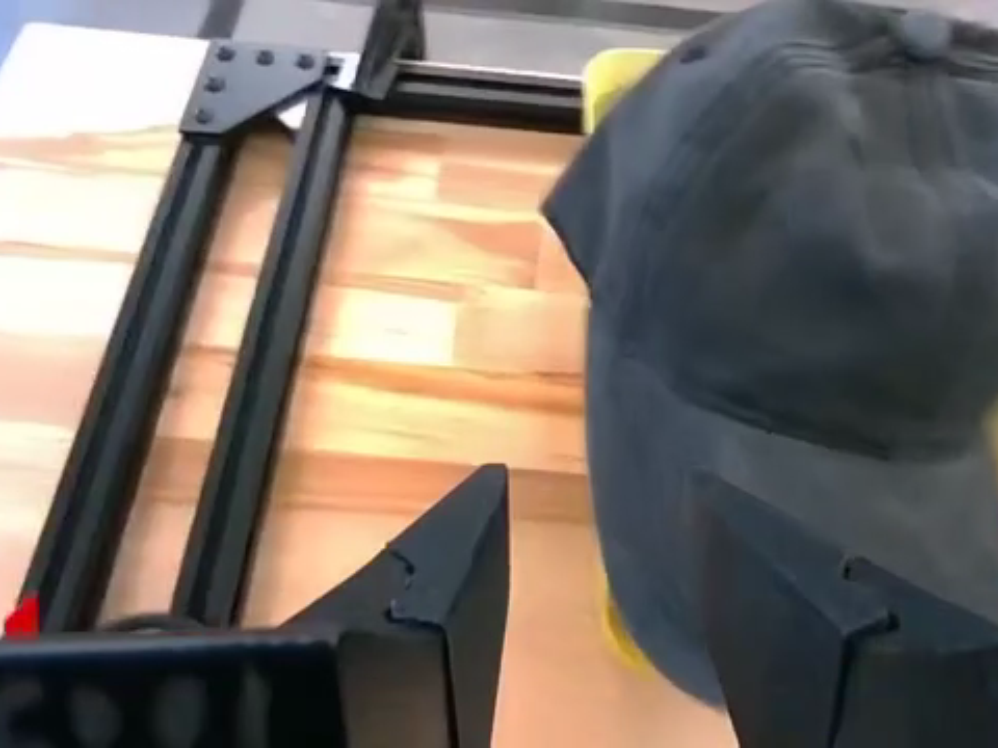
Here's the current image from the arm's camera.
sideways and vertical correction to aim the gripper at the hat near 836,204?
a) left by 6 centimetres and up by 4 centimetres b) left by 6 centimetres and down by 4 centimetres c) right by 6 centimetres and down by 4 centimetres d) right by 6 centimetres and up by 4 centimetres
d
Along the approach vector, what's the offset from the TCP to the hat near 836,204?
a) 2 centimetres b) 1 centimetre c) 4 centimetres d) 7 centimetres
d
